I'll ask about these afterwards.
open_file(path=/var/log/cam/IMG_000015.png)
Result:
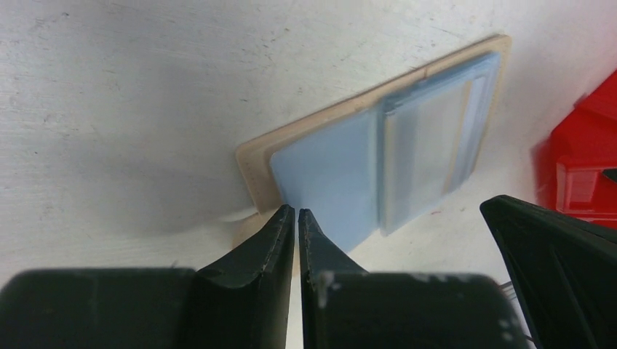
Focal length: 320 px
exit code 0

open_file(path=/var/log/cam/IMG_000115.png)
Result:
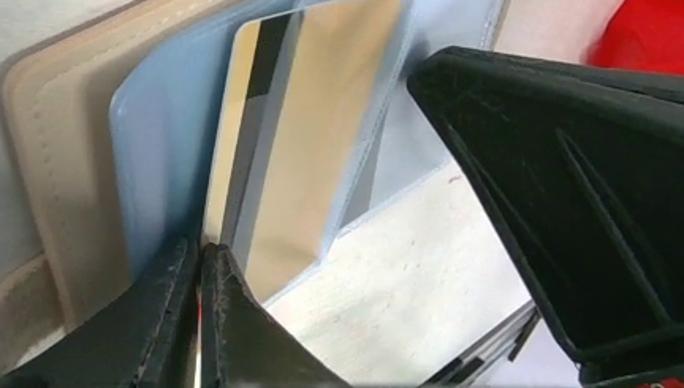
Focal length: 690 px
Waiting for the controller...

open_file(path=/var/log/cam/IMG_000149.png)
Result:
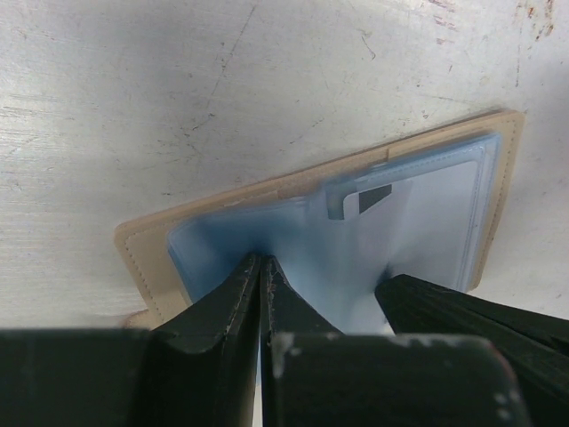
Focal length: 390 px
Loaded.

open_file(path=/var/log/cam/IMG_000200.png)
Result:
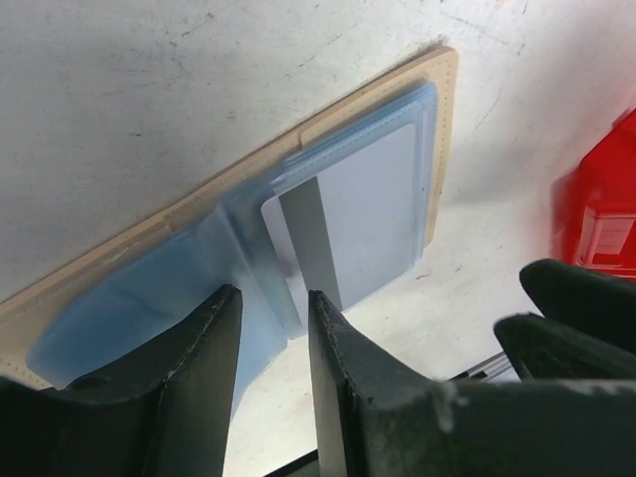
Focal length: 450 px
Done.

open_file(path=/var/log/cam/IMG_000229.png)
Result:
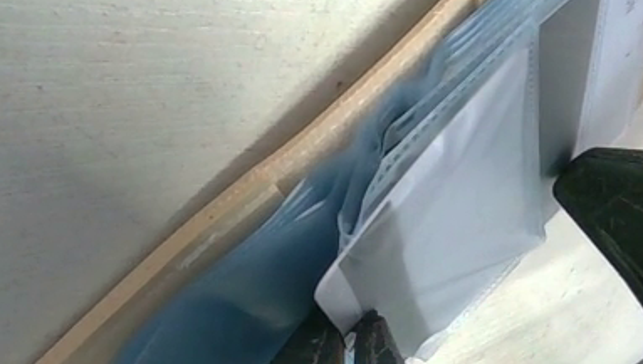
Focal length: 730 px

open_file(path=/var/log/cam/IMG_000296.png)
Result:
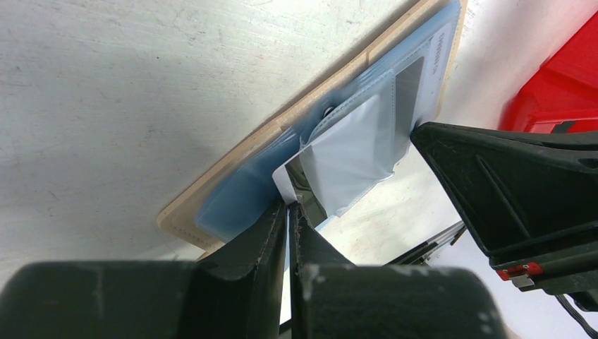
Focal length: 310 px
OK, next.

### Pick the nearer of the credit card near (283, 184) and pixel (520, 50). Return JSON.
{"estimate": "credit card near (283, 184)"}

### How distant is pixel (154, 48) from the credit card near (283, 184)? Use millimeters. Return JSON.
{"estimate_mm": 75}

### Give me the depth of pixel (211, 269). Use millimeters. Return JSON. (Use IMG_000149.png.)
{"estimate_mm": 146}

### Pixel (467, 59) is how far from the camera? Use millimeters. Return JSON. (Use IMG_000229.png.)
{"estimate_mm": 130}

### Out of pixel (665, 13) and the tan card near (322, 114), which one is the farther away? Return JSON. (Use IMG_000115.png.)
{"estimate": "pixel (665, 13)"}

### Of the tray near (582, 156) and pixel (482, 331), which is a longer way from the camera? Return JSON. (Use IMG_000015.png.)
{"estimate": "tray near (582, 156)"}

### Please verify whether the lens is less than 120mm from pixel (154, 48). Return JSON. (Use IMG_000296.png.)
{"estimate": true}

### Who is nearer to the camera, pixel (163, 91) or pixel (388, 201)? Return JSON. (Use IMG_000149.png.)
{"estimate": "pixel (163, 91)"}

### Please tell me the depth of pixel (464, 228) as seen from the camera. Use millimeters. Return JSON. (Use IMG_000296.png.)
{"estimate_mm": 800}

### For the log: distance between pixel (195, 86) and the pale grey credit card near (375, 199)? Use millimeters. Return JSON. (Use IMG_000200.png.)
{"estimate_mm": 82}

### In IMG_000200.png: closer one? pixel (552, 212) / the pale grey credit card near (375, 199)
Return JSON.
{"estimate": "pale grey credit card near (375, 199)"}

